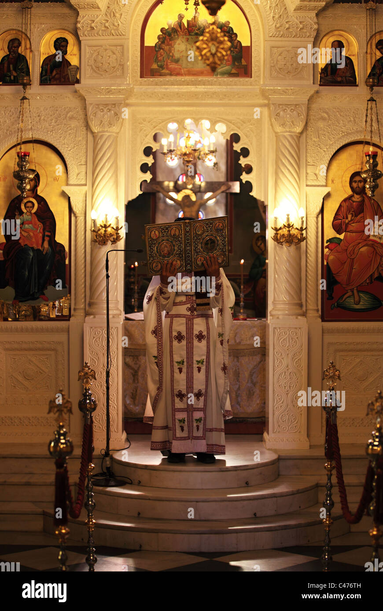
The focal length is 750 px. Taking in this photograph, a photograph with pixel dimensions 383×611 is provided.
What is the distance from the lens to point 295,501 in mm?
7094

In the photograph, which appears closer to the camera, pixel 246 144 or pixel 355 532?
pixel 355 532

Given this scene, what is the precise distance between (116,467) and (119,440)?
2.63ft

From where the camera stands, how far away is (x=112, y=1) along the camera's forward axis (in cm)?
848

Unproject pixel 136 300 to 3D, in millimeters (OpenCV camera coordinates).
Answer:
(-813, -75, 11102)

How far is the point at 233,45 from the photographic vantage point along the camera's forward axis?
8.84 m

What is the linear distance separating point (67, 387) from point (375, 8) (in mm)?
5727

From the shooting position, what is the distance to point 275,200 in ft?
28.2

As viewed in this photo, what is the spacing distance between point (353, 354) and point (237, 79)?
3508 millimetres

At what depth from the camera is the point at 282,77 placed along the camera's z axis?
27.8ft

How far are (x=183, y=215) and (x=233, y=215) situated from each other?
94cm

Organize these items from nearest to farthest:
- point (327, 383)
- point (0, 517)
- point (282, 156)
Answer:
point (327, 383)
point (0, 517)
point (282, 156)

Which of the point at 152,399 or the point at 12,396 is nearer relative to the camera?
the point at 152,399

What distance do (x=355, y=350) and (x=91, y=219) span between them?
11.2 ft

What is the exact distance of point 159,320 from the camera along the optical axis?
7352 mm

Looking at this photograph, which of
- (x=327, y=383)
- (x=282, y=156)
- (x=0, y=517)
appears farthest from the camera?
(x=282, y=156)

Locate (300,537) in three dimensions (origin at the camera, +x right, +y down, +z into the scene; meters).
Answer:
(0.98, 2.07, 6.68)

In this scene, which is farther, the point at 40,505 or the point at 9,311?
the point at 9,311

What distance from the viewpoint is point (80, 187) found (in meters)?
8.71

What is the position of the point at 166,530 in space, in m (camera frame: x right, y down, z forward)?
(-0.21, 1.94, 6.43)

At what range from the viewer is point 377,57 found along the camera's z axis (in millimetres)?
8797

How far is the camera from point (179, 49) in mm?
8867

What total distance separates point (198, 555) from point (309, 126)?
5.02m
